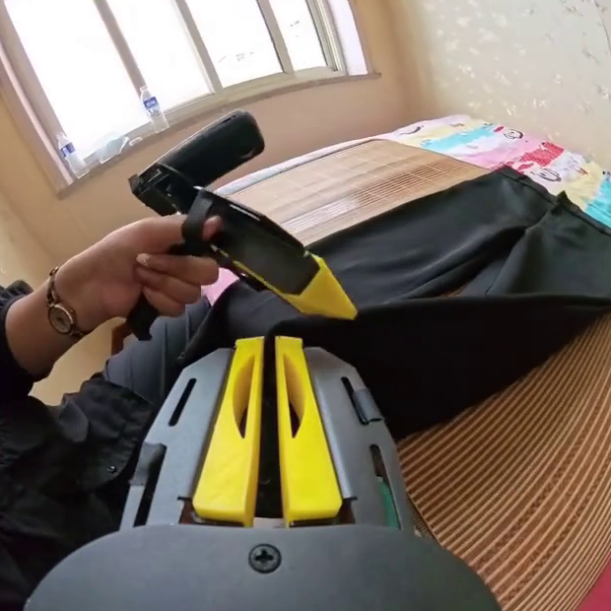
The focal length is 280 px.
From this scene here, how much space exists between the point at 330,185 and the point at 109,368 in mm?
707

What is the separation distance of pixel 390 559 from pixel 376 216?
61.3 centimetres

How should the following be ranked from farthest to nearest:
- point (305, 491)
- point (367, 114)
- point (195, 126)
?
point (367, 114) → point (195, 126) → point (305, 491)

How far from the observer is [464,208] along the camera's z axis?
54.8 centimetres

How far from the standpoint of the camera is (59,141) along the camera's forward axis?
2.738 feet

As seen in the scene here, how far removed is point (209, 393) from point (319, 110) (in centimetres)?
164.8

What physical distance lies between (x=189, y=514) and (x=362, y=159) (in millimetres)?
1028

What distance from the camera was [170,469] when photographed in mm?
56

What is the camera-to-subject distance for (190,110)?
1.08 meters

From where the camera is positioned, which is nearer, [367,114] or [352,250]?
[352,250]

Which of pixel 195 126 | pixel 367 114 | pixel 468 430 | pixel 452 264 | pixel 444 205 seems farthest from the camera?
pixel 367 114

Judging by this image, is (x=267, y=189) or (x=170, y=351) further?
(x=267, y=189)

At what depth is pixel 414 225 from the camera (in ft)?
1.75

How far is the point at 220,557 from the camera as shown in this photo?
0.04 m

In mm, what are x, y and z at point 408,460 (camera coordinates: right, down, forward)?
(106, 146, 234)

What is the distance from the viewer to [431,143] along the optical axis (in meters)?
0.94

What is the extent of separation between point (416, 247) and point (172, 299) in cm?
42.3

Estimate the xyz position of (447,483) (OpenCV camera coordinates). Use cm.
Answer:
(14.4, 16.1, 21.3)

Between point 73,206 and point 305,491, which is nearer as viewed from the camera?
point 305,491

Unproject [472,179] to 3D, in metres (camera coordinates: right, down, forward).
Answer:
(0.458, -0.348, 0.653)

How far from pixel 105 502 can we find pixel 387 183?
0.88 m

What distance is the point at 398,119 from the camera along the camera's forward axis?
60.70 inches

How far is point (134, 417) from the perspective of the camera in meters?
0.31
